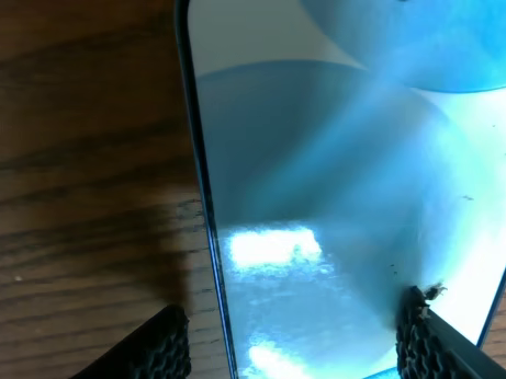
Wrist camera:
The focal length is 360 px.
Robot, how far up or down in your own frame do you need to shift to line up with the phone @ 382,107 in inches? Roughly is fine. Format: JSON Positive means up.
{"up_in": 2}

Need depth of the phone @ 382,107 from the camera. Measure in inches. Roughly is fine. Format: JSON
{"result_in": 3}

